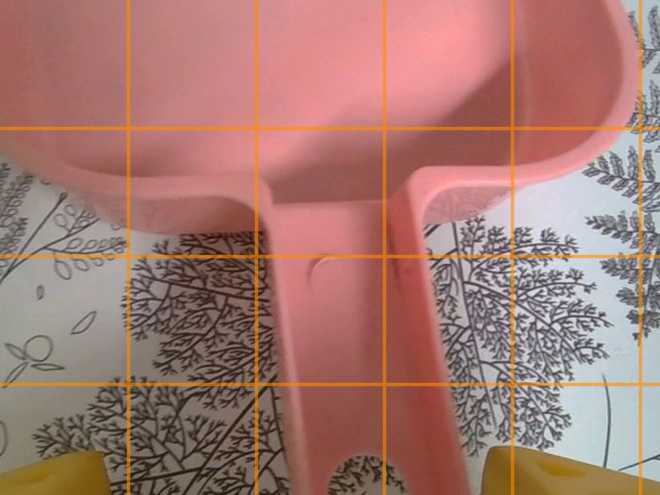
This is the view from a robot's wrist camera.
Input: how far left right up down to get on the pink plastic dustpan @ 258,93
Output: left 0.9 cm and up 6.4 cm
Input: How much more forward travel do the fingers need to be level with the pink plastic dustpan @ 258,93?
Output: 6.0 cm
